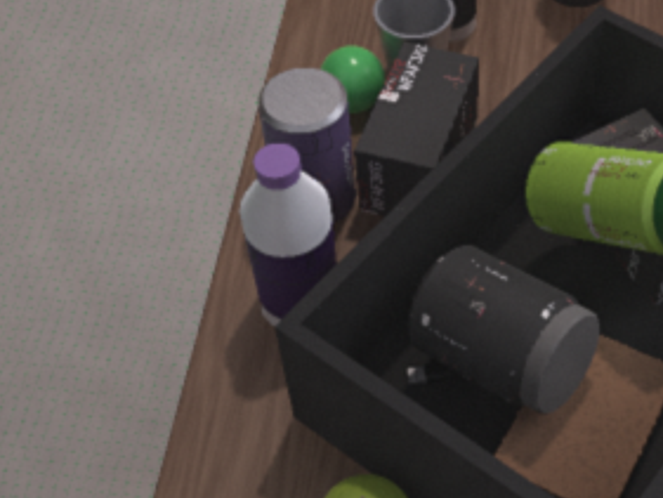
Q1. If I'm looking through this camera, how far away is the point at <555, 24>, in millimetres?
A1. 1094 millimetres

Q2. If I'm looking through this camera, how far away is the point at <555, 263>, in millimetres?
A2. 931 millimetres

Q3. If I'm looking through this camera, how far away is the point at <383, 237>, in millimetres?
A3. 812 millimetres

